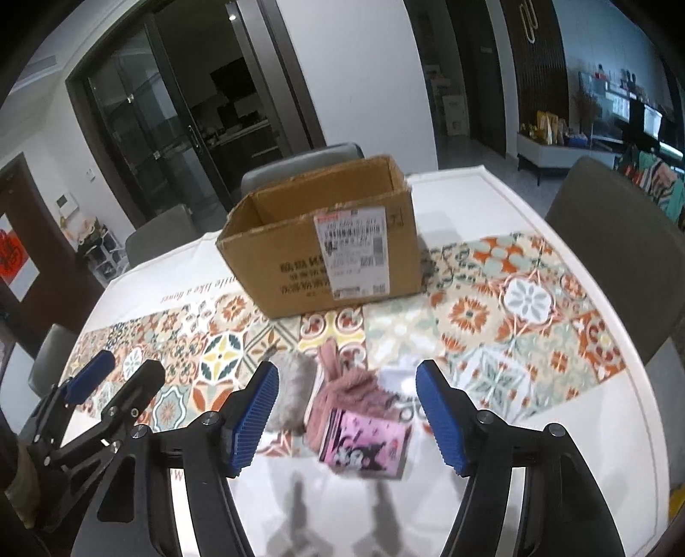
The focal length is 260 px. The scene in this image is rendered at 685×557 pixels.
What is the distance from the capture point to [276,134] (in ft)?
4.595

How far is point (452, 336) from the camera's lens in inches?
11.54

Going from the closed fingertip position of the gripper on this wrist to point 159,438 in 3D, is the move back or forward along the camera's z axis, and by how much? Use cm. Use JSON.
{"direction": "back", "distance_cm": 6.7}

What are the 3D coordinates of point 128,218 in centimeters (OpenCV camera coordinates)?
(-163.6, -57.6, 141.9)

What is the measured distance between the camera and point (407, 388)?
260 millimetres

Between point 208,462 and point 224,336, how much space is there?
1.228 feet

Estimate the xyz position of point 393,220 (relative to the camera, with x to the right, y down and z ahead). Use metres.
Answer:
(0.049, -0.078, 0.263)

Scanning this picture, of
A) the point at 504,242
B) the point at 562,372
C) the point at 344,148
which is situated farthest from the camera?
the point at 344,148

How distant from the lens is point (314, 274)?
31.7 cm

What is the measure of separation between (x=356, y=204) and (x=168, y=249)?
799 mm

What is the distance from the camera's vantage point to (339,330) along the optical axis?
0.344 metres

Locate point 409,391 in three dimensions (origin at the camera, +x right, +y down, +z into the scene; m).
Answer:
(0.066, 0.101, 0.259)

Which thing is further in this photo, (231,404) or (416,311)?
(416,311)

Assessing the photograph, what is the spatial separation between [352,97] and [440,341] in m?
1.291

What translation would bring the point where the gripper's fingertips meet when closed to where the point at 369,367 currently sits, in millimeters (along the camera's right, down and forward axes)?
(25, 47, 167)

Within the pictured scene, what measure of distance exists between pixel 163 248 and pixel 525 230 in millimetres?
1022

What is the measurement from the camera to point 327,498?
0.205 meters

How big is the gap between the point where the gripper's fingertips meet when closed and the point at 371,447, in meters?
0.120

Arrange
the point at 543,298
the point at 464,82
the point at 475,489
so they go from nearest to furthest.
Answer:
the point at 475,489 → the point at 543,298 → the point at 464,82

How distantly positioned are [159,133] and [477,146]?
313.7 centimetres

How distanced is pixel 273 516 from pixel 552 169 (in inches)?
102.18

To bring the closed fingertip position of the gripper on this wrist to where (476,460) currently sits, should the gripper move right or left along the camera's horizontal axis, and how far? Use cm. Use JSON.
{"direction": "right", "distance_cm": 3.4}

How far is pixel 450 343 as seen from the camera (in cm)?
28.8

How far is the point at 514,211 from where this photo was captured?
16.45 inches

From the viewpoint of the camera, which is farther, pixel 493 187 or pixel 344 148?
pixel 344 148

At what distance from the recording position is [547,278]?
0.988ft

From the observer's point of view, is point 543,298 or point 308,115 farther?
point 308,115
